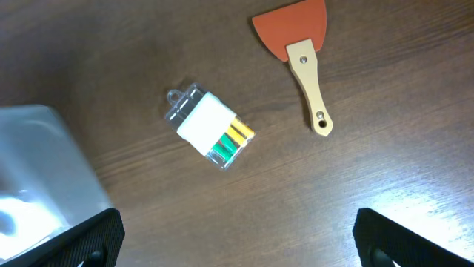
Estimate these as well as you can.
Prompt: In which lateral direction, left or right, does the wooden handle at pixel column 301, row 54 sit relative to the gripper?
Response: right

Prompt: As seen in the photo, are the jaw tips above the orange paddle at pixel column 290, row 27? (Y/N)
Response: N

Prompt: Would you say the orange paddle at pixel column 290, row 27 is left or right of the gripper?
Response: right

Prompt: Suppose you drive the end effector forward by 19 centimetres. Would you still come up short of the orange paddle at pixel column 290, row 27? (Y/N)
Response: Y

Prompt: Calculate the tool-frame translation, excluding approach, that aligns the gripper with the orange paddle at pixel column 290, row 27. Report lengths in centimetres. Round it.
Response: right by 7, up by 7

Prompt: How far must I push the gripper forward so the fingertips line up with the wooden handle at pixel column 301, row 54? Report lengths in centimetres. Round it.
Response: 26

